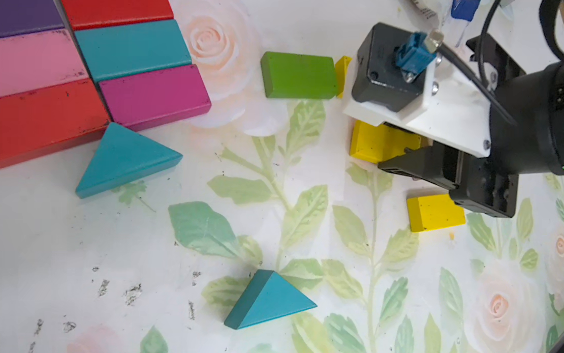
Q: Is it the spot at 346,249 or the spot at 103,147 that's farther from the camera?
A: the spot at 346,249
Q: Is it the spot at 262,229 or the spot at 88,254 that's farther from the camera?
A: the spot at 262,229
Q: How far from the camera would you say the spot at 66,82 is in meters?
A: 0.214 meters
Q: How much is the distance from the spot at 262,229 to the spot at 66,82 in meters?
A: 0.144 meters
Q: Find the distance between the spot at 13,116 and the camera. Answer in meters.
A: 0.200 meters
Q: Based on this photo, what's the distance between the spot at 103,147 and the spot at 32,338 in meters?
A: 0.103 meters
